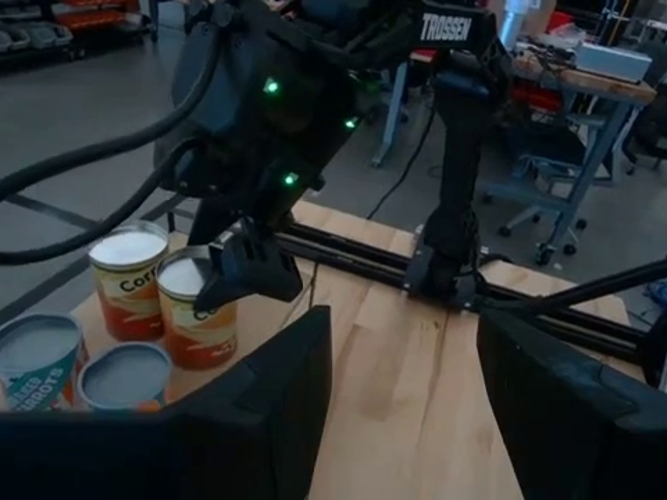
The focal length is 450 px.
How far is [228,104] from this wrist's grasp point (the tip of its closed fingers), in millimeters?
195

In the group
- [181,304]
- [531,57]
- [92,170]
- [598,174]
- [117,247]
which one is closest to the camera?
[181,304]

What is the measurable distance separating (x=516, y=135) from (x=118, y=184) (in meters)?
2.31

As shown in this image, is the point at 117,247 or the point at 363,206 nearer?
the point at 117,247

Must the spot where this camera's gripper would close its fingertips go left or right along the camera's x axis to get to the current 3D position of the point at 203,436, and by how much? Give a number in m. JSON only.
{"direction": "left", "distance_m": 0.031}

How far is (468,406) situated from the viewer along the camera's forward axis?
0.61 metres

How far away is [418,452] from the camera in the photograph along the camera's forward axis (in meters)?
0.55

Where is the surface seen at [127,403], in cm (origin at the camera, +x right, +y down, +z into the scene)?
(-14.9, 11.2, 33.8)

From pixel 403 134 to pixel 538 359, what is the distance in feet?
13.03

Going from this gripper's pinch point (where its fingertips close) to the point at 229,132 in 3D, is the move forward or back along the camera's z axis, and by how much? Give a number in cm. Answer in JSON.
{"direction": "forward", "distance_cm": 15.9}

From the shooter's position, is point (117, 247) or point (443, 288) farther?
point (443, 288)

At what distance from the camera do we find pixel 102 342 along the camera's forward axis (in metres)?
0.45

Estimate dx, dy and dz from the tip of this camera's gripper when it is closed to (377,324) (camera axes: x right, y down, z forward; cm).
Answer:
(5.2, 10.0, 61.8)

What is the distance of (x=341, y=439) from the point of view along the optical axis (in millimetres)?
555

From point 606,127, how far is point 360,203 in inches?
56.22

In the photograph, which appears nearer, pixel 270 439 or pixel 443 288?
pixel 270 439

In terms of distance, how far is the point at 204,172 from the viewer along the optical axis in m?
0.31

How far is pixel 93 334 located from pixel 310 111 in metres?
0.32

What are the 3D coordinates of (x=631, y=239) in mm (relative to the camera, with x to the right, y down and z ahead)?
(1934, -69, 2746)

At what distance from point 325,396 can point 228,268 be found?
0.22 metres

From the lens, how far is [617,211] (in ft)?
10.04

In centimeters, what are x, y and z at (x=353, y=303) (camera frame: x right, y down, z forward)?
(3.6, 9.0, 76.1)

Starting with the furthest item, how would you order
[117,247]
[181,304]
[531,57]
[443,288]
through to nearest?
1. [531,57]
2. [443,288]
3. [117,247]
4. [181,304]

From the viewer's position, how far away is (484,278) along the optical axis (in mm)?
805

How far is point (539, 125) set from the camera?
108.42 inches

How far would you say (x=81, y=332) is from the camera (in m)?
0.39

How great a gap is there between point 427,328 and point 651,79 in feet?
6.82
